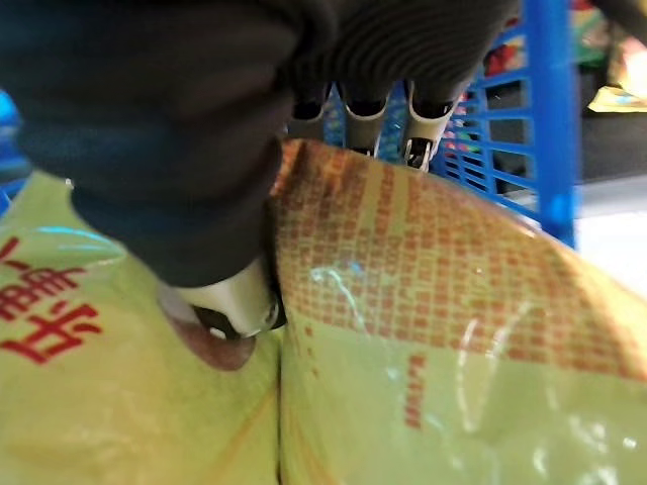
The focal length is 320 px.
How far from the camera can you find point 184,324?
9.5 cm

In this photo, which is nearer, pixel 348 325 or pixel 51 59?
pixel 51 59

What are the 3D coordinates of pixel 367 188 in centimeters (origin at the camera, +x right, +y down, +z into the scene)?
(1.5, -1.7, 7.9)

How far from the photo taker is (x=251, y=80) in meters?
0.05

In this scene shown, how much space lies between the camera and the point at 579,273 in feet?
0.21

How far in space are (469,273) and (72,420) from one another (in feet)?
0.31

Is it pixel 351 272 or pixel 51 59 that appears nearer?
pixel 51 59

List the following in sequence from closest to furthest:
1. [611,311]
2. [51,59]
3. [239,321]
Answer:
1. [51,59]
2. [611,311]
3. [239,321]

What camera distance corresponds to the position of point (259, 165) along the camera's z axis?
0.194 feet

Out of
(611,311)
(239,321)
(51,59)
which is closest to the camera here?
(51,59)

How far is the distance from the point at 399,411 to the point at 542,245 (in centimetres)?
4.7

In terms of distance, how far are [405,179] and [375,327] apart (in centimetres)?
3.8

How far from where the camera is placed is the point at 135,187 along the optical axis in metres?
0.05

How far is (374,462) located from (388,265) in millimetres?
43

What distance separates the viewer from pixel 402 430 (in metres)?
0.07

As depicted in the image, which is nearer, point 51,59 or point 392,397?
point 51,59

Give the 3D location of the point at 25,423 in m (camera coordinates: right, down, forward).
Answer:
(-0.061, 0.036, 0.068)

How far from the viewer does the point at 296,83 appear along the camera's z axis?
0.08m

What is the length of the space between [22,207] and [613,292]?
0.17 m

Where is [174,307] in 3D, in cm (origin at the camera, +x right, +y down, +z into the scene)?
(-4.0, 1.5, 9.5)

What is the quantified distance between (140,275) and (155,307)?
11 mm

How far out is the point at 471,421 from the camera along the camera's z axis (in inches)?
2.43

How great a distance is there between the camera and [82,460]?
0.233ft
